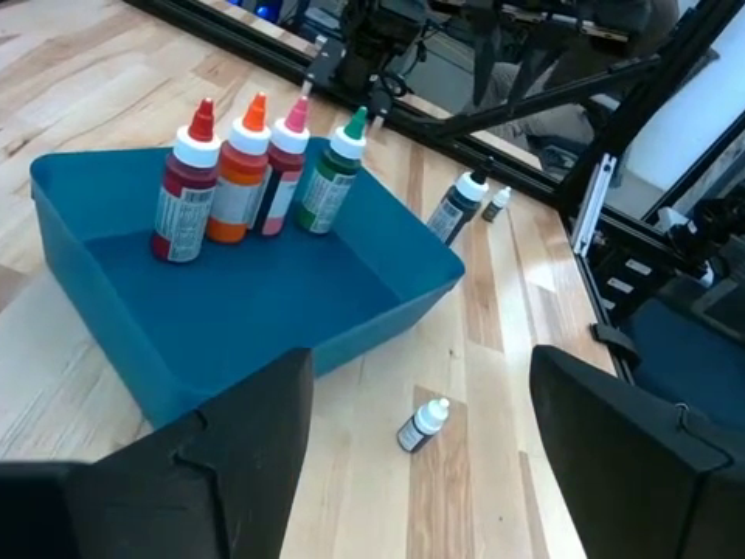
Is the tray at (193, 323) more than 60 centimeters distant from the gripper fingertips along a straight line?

no

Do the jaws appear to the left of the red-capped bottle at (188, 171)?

no

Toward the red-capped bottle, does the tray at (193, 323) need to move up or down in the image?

up

